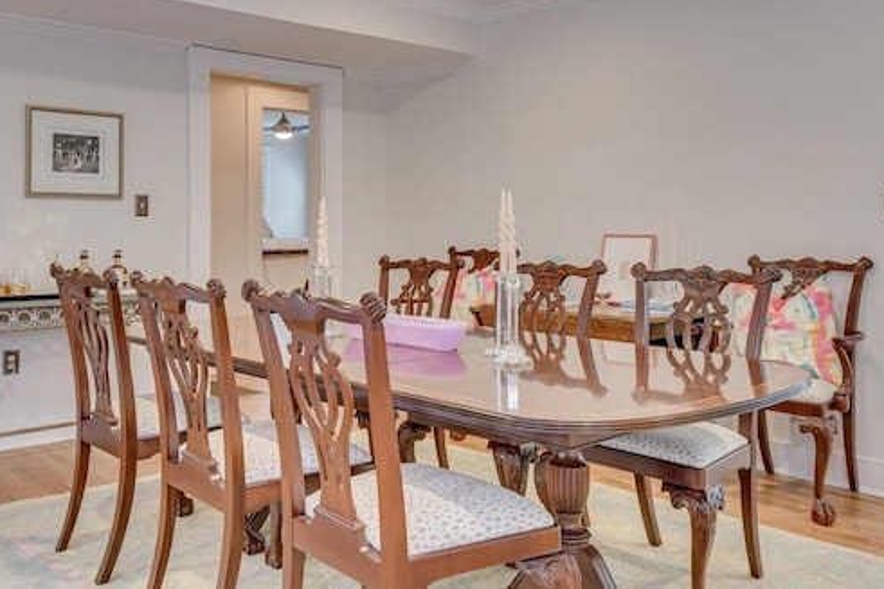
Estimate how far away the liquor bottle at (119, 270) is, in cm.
443.9
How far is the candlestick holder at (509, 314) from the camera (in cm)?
235.2
